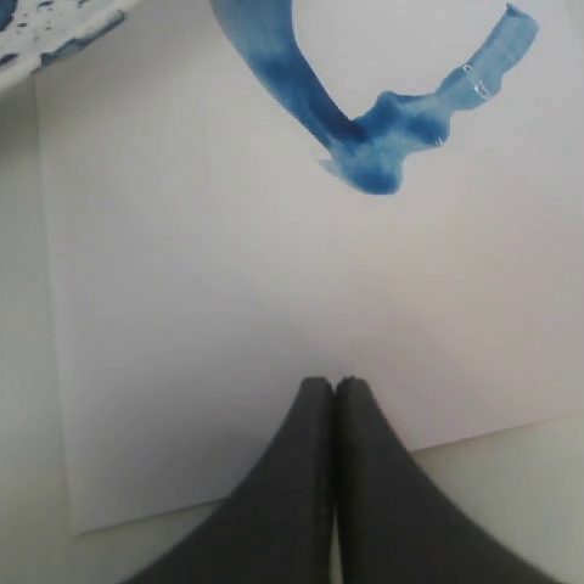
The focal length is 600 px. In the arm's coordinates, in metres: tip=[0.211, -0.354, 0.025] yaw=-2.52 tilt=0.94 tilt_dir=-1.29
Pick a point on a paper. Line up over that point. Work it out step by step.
Paper: at (524, 286)
Going straight down, the gripper lands at: (315, 434)
Offset right in the image ≈ 0.064 m
Offset up in the image ≈ 0.049 m
Image right, in the arm's axes = (cos(yaw), sin(yaw)) = (cos(-2.52), sin(-2.52)) = (-0.813, -0.582)
Image up, in the arm's axes = (-sin(yaw), cos(yaw)) = (0.582, -0.813)
Move = offset right * image right + offset up * image up = 0.064 * (-0.813, -0.582) + 0.049 * (0.582, -0.813) = (-0.024, -0.077) m
New position = tip + move = (0.211, -0.354) + (-0.024, -0.077) = (0.187, -0.431) m
Distance to move = sqrt((-0.024)^2 + (-0.077)^2) = 0.081 m
Already lined up (within 0.02 m)? 0.081 >= 0.02, so no
